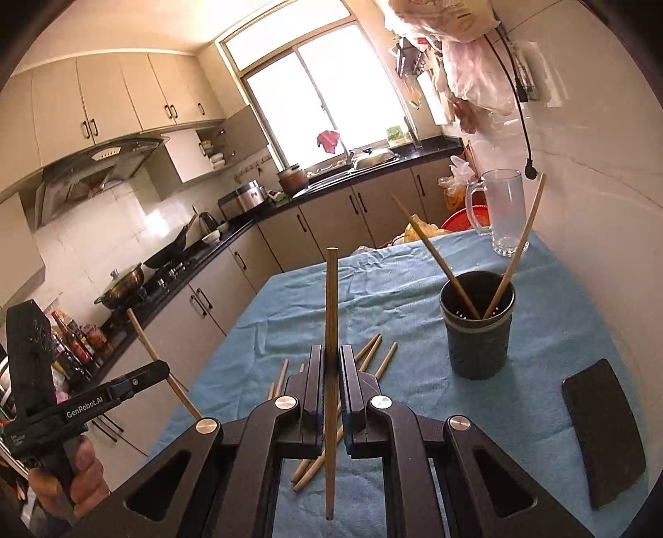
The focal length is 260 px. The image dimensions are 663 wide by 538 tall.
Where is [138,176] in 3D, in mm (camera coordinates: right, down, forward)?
(-1376, -810, 1354)

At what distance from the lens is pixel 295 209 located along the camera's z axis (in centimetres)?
159.1

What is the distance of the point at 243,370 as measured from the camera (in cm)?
43.0

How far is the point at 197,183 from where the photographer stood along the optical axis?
1811mm

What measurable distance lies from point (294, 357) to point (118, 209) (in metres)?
1.671

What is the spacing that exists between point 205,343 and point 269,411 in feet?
4.129

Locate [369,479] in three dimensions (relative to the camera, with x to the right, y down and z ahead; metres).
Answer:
(0.044, 0.194, 0.199)

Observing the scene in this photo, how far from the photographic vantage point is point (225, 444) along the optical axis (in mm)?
61

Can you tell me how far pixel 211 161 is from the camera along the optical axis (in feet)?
5.899

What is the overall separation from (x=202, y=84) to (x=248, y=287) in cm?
190.4

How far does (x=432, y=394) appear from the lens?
0.255 m

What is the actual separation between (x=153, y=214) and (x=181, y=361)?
1149 millimetres

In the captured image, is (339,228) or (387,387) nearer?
(387,387)

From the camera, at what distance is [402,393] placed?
0.903ft

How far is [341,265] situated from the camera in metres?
0.627

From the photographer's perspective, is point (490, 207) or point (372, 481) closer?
point (372, 481)

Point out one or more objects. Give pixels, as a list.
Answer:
- clear glass mug (504, 215)

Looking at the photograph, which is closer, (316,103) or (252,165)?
(316,103)
